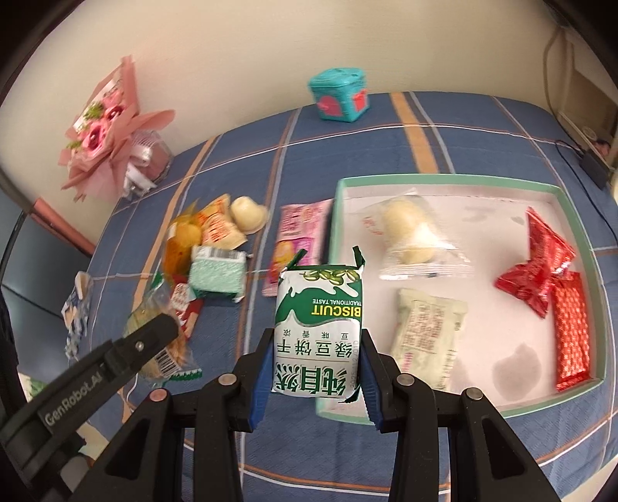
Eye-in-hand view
<question>If a scanner read this picture from top to bottom, which of the green biscuit pack at [318, 316] or the pink pack at [303, 222] would get scanned first?</question>
<answer>The pink pack.</answer>
<question>If a point cloud filter discards everything beyond a cutoff distance, which of the pink pack at [303, 222] or the green biscuit pack at [318, 316] could survive while the other is cut?</question>
<answer>The green biscuit pack.</answer>
